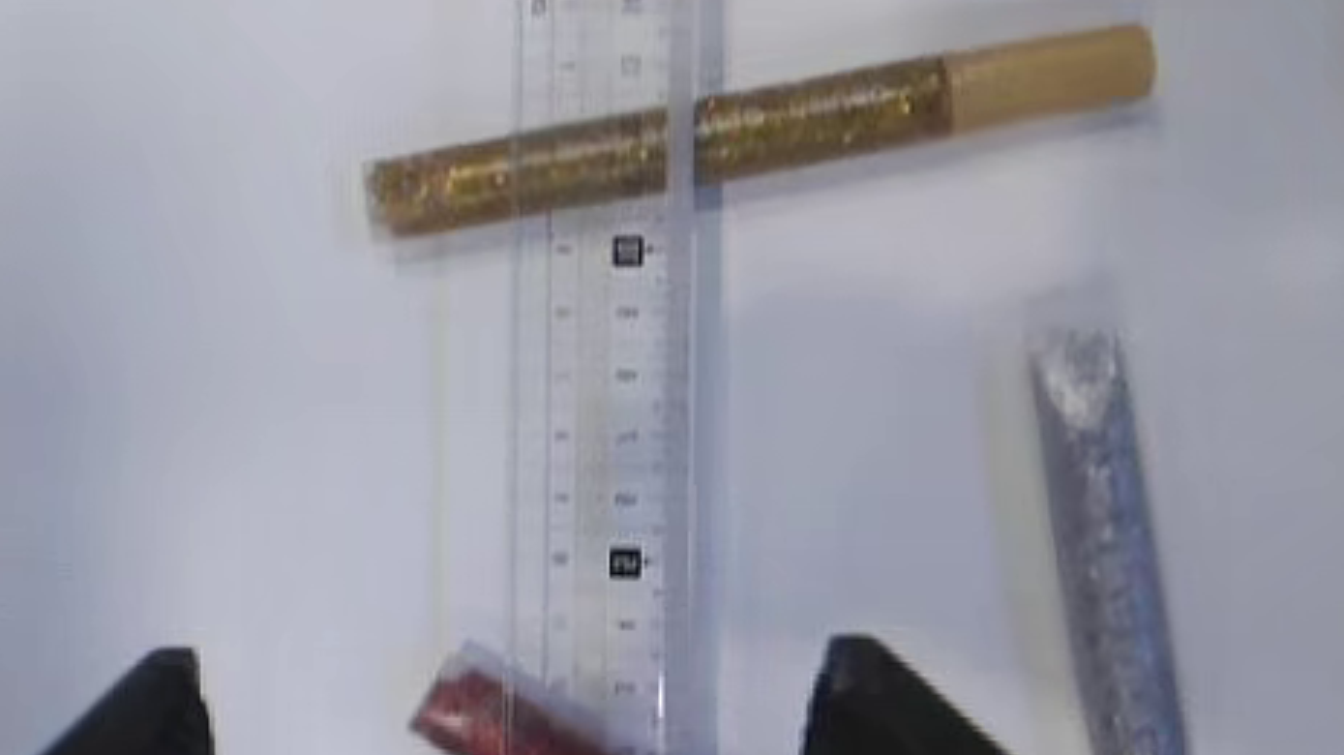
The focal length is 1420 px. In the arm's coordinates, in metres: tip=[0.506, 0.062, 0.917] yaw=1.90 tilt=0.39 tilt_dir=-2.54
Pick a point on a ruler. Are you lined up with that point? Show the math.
Ruler: pixel (605, 393)
Where the gripper would land: (566, 494)
Gap right in the image ≈ 0.006 m
Gap up in the image ≈ 0.018 m
Image right, in the arm's axes = (cos(yaw), sin(yaw)) = (cos(1.90), sin(1.90)) = (-0.323, 0.946)
Image up, in the arm's axes = (-sin(yaw), cos(yaw)) = (-0.946, -0.323)
Move = gap right × image right + gap up × image up = 0.006 × (-0.323, 0.946) + 0.018 × (-0.946, -0.323) = (-0.019, 0.000) m
Goal = tip + move = (0.506, 0.062) + (-0.019, 0.000) = (0.487, 0.062) m
Distance to move = √((-0.019)² + 0.000²) = 0.019 m
Lined up (within 0.02 m)? 0.019 < 0.02, so yes
